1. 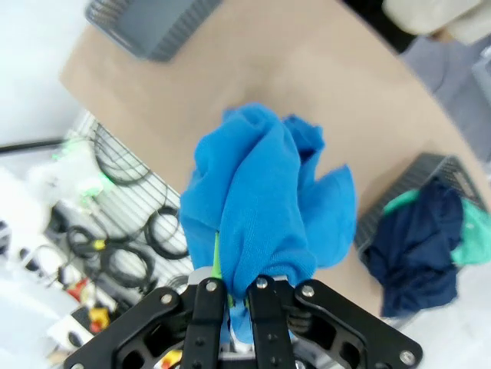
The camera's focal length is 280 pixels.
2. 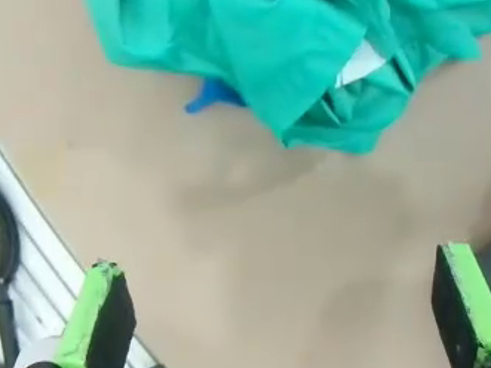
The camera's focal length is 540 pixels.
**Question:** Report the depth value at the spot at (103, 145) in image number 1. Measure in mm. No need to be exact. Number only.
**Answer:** 794

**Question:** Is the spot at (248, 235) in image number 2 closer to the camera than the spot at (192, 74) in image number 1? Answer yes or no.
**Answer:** Yes.

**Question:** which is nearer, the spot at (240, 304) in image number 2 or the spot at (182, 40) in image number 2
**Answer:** spot at (182, 40) in image number 2

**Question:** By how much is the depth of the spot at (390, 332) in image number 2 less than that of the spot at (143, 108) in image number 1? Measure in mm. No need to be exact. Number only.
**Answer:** 216

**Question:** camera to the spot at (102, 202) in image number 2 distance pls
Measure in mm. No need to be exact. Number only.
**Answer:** 420

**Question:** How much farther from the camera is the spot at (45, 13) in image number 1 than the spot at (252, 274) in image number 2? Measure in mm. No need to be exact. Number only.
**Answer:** 193

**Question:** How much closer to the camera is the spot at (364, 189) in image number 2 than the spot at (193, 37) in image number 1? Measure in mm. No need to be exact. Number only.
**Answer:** 165

